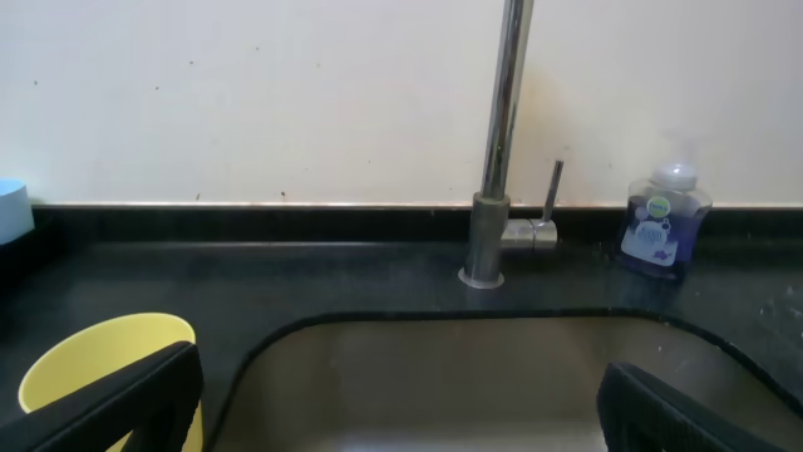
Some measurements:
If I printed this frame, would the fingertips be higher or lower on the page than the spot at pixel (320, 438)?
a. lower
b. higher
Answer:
b
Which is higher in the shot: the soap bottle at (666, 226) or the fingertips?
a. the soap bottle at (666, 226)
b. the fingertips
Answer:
a
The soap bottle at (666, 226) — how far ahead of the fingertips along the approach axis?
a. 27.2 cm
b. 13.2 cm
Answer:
a
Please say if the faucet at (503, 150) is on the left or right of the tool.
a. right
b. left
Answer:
a
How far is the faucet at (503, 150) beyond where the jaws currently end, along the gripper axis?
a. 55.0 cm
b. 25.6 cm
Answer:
b
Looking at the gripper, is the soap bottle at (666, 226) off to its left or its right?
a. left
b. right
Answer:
b
